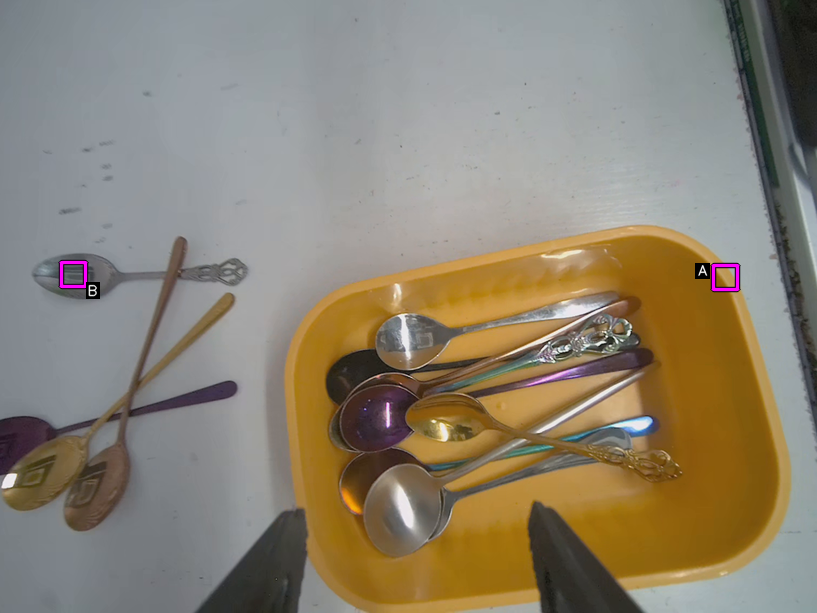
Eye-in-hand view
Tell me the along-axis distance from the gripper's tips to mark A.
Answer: 10.6 cm
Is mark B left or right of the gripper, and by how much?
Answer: 25.8 cm to the left
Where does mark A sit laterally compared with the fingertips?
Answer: 16.8 cm to the right
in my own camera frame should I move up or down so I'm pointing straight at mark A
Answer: Up
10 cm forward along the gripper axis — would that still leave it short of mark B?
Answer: Yes
